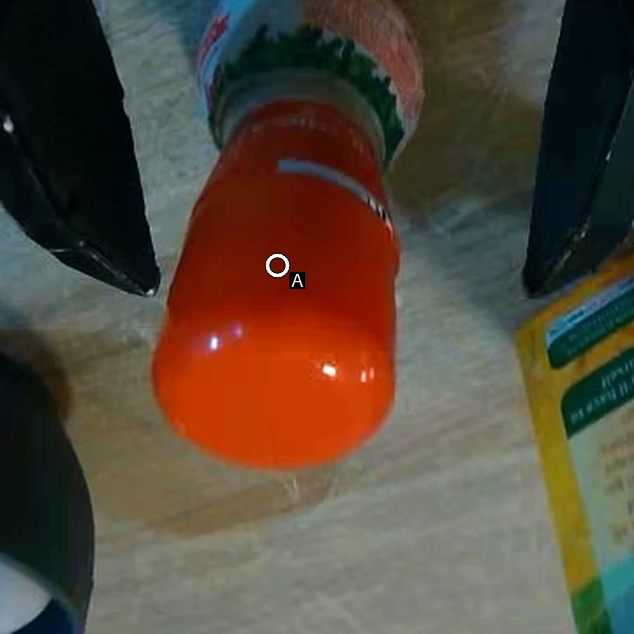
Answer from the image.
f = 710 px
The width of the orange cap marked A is 1 inch.
